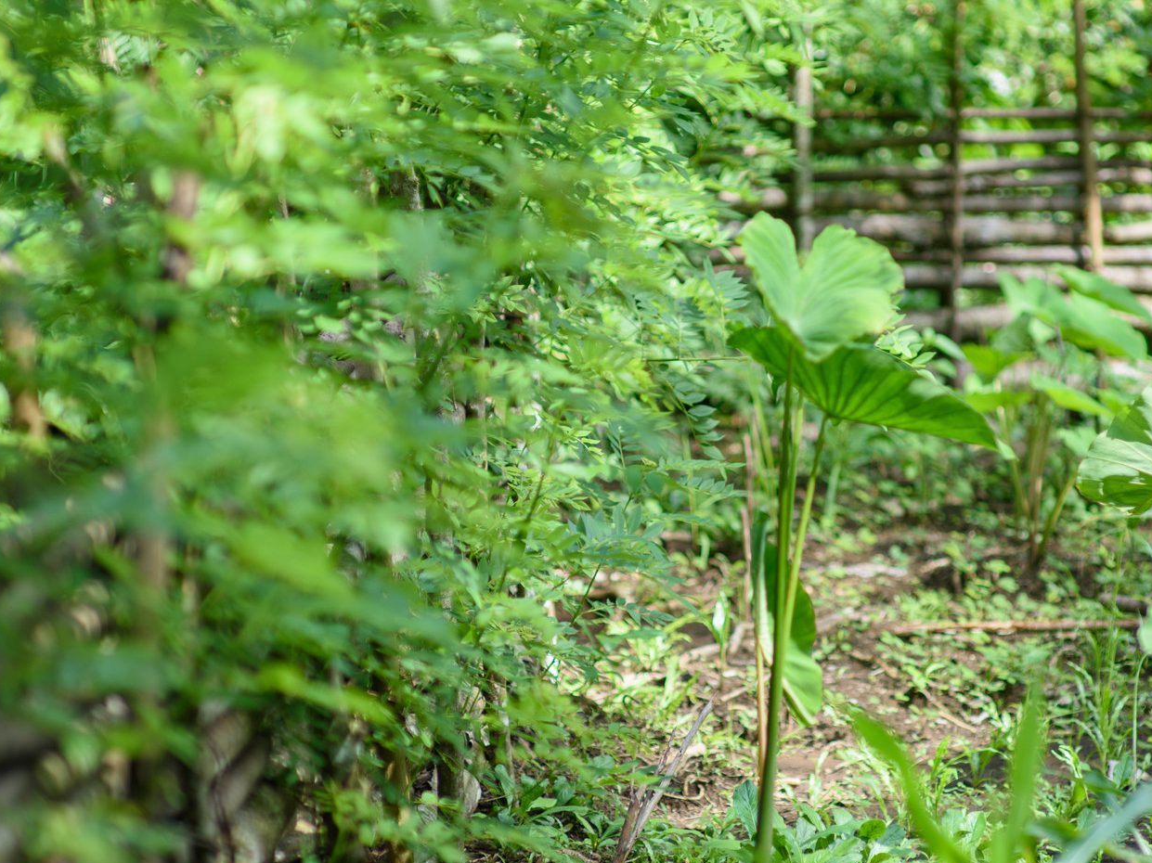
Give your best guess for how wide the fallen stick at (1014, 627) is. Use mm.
28 millimeters.
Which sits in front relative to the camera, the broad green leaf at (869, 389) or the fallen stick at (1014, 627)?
The broad green leaf.
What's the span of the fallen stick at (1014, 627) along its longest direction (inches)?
22.3 inches.
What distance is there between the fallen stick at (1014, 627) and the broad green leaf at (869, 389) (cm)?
138.0 centimeters.
